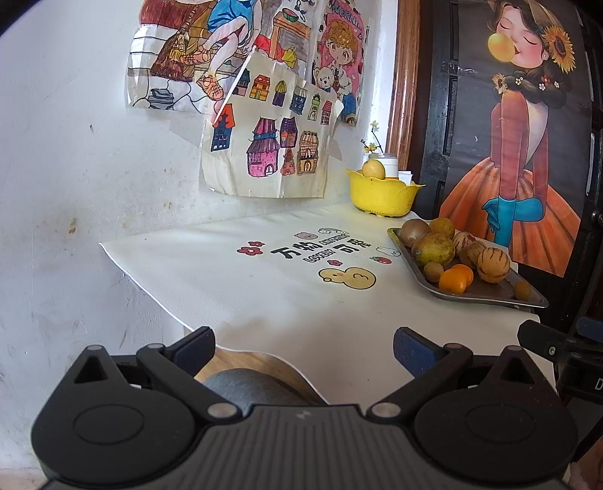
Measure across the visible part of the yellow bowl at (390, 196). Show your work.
Physical size: about 16.6 cm
Opposite edges: (350, 189), (413, 202)
Size in pixels = sqrt((413 - 350)^2 + (202 - 189)^2) = 64 px
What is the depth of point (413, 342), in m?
0.11
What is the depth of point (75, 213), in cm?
25.1
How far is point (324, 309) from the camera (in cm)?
23.6
